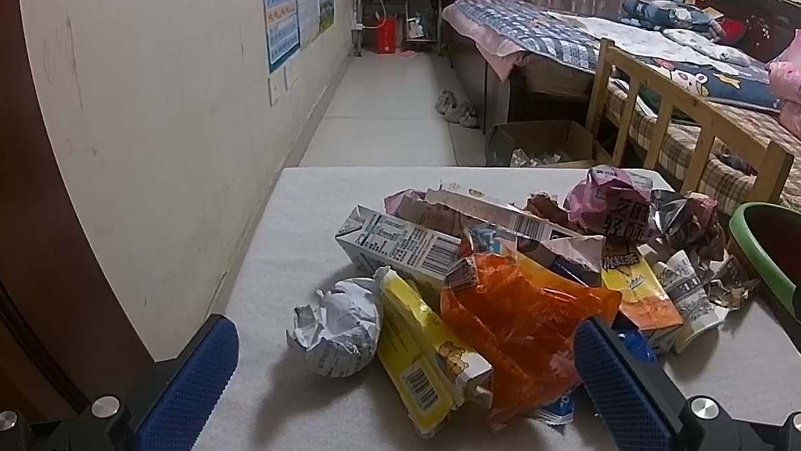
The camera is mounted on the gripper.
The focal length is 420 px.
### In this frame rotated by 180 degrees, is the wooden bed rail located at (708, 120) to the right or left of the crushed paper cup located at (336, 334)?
Left

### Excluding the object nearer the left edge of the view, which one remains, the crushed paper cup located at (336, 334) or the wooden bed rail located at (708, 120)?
The wooden bed rail

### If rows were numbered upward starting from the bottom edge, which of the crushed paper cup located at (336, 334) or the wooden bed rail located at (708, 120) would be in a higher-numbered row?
The wooden bed rail

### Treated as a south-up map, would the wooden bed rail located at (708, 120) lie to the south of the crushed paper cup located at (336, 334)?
Yes

